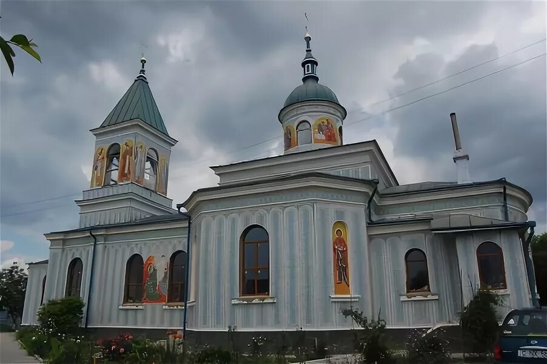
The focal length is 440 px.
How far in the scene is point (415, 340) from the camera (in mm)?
10094

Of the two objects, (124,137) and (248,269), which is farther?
(124,137)

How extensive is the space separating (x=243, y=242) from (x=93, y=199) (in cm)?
1148

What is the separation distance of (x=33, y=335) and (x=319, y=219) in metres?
9.45

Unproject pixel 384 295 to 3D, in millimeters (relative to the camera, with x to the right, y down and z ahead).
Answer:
(3548, 3606, 14156)

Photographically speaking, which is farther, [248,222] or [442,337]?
[248,222]

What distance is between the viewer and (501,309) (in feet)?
41.2

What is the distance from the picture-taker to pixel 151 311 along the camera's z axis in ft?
57.9

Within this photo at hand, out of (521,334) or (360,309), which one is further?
(360,309)

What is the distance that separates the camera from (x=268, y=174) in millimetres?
18750

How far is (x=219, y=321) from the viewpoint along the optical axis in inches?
549

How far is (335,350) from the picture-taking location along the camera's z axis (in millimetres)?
12344

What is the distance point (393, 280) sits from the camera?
14219mm

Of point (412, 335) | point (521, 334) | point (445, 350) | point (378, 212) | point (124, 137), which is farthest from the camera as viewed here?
point (124, 137)

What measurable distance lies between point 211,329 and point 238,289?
1502 millimetres

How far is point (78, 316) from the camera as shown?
18.1m

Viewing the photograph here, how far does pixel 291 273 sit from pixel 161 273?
695 cm

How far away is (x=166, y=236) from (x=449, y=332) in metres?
11.3

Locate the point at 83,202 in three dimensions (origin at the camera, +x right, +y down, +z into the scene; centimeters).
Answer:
(-981, 108, 2292)

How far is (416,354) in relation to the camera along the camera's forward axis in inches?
367

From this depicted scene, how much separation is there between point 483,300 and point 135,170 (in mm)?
17169

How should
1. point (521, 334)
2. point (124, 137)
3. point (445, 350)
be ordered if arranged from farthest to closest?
point (124, 137), point (445, 350), point (521, 334)

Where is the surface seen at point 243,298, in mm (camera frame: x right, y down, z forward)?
(-934, 3612, 13812)
